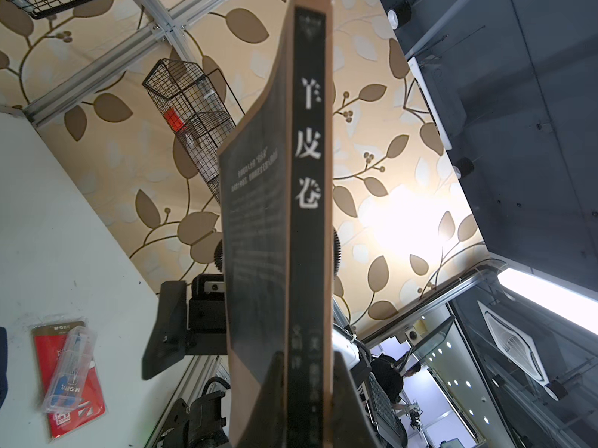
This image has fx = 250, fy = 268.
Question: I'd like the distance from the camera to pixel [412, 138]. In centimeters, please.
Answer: Pixel [412, 138] sits about 72.2 cm away.

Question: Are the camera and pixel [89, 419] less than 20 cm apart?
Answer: no

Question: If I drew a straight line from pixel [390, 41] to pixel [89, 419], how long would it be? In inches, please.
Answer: Approximately 39.7 in.

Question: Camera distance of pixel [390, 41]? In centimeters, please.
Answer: It's about 68.1 cm away.

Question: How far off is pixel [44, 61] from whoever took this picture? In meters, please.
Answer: Around 0.571 m.

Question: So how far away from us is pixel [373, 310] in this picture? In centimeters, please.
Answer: About 80.8 cm.

